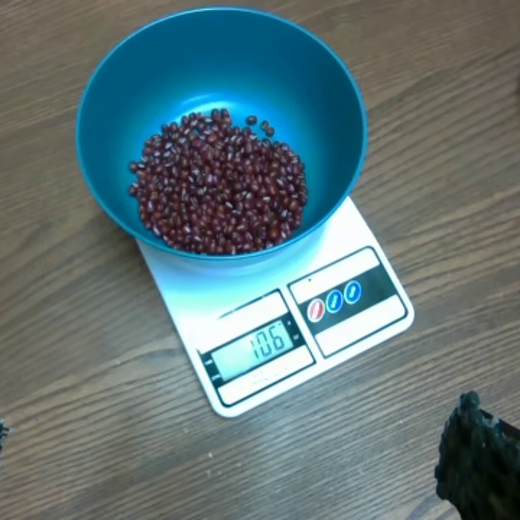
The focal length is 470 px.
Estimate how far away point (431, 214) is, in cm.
36.2
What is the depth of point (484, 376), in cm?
32.3
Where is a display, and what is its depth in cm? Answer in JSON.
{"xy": [265, 344], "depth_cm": 31.4}
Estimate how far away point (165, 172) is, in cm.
31.9
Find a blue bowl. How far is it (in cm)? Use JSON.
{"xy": [230, 58], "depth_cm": 32.3}
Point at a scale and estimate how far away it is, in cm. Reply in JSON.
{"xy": [278, 315], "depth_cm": 31.8}
